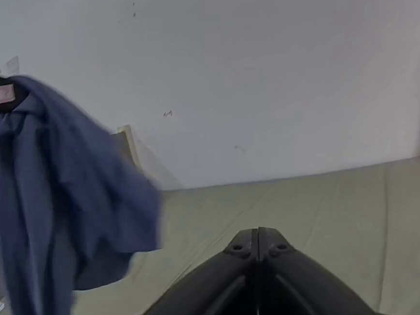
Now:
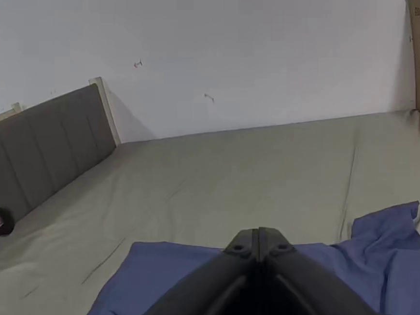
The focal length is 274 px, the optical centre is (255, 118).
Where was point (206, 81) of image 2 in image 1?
[236, 132]
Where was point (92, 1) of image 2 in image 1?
[121, 49]
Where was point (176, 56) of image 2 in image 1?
[206, 107]
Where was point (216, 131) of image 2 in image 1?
[246, 181]
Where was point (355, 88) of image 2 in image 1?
[381, 135]
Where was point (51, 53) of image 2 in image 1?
[78, 98]
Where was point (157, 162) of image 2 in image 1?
[189, 211]
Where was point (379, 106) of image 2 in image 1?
[404, 151]
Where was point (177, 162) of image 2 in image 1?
[211, 212]
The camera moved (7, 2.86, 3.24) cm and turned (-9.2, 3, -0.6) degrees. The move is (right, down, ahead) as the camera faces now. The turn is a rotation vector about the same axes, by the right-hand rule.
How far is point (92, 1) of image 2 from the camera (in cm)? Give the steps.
Match in image 1: (121, 49)
Lens distortion: too large to triangulate
Depth by eye ≈ 118.9 cm
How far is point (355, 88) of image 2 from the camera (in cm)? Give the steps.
Match in image 1: (381, 135)
Lens distortion: too large to triangulate
Depth by eye ≈ 113.4 cm
